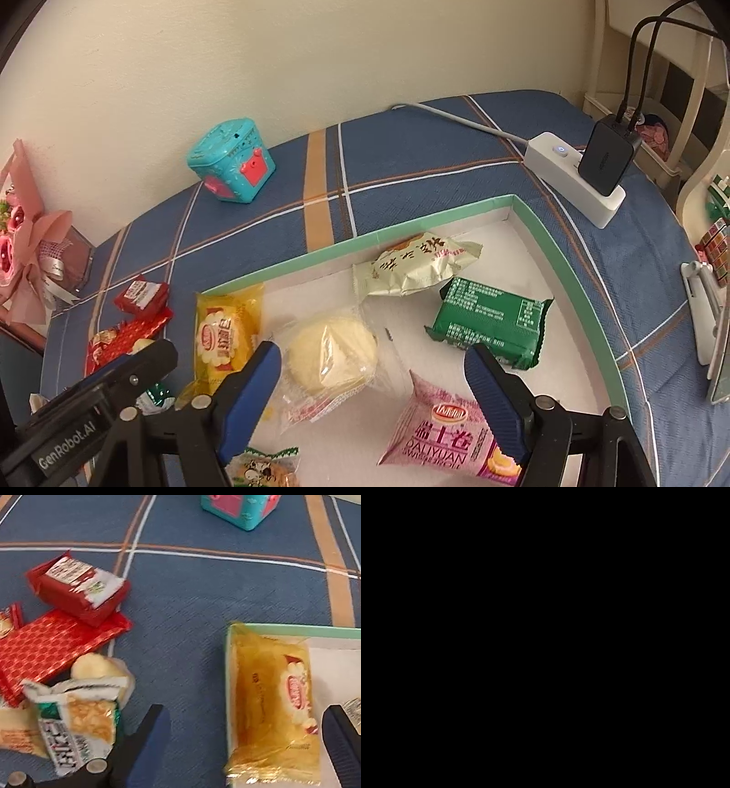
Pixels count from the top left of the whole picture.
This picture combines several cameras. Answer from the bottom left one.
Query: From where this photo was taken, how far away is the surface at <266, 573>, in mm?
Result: about 254 millimeters
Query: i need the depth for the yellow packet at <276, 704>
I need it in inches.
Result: about 6 inches
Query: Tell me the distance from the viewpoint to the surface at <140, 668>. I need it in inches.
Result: about 9 inches
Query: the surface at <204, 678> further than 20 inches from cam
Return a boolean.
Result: false
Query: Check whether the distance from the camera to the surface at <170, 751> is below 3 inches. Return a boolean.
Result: false
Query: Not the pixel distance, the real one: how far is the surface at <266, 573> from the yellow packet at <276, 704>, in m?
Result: about 0.14 meters
